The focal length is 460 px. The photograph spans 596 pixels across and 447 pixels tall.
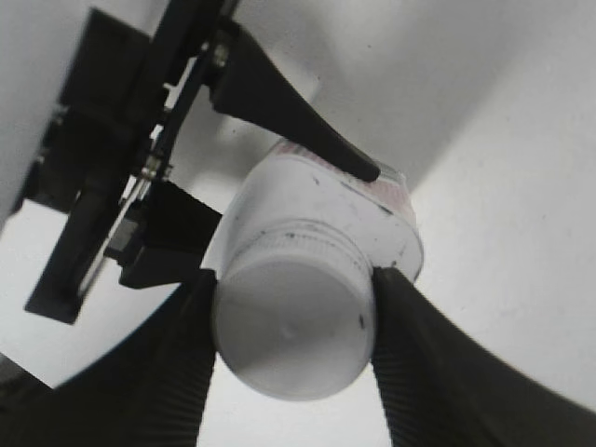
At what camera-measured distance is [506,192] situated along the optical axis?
8.09 inches

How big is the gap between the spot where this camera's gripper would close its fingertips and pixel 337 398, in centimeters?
15.8

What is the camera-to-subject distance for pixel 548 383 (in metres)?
0.23

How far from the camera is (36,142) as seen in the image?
6.8 centimetres

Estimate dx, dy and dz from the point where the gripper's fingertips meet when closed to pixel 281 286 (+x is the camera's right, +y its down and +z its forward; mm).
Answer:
(-3, -8, -23)

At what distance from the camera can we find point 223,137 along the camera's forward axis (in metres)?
0.22

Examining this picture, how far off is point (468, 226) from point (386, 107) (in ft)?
0.22

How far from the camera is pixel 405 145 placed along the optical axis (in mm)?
208

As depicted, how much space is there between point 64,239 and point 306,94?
0.384ft

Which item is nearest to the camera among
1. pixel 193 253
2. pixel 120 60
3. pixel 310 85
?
pixel 120 60

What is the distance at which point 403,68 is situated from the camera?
0.20m

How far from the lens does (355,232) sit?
0.380ft

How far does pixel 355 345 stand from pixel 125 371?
0.158ft

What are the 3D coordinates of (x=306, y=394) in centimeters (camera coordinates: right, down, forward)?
(0.2, 4.3, 10.6)

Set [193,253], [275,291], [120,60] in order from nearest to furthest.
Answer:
[275,291] < [120,60] < [193,253]

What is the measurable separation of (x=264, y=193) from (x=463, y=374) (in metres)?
0.07

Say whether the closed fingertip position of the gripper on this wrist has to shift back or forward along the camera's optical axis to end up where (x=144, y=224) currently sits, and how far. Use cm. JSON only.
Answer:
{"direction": "forward", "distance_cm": 3.4}

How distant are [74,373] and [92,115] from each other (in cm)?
23.2

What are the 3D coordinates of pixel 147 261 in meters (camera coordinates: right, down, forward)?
(-0.050, 0.018, 0.150)

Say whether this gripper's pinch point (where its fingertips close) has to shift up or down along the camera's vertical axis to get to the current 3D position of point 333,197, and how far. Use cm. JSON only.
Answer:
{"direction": "up", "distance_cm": 2.8}

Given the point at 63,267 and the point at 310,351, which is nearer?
the point at 310,351

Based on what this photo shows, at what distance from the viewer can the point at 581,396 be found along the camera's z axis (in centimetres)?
22.8

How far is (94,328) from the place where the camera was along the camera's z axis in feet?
0.89

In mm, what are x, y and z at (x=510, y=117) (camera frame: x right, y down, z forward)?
(90, -38, 196)

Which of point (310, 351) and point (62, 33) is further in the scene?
point (310, 351)

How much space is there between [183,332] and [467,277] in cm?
16.9

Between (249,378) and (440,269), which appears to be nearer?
(249,378)
